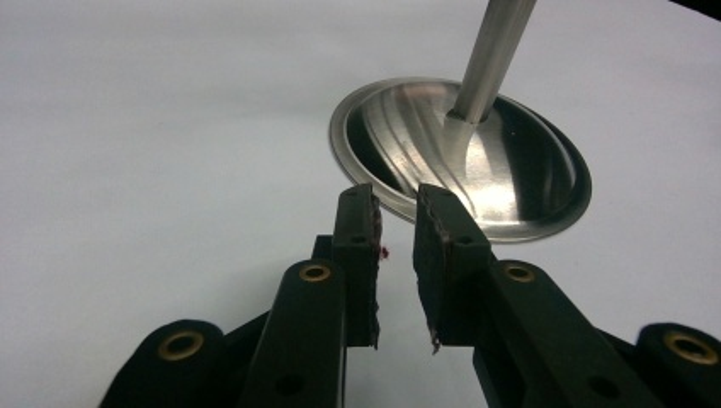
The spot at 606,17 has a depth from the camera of 0.447 metres.
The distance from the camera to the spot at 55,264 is 0.131 metres.
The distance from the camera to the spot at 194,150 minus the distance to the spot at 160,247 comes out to 0.041 metres.
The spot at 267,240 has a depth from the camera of 0.150 metres.
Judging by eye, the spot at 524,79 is 0.290 metres from the camera.
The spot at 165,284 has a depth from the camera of 0.130 metres.
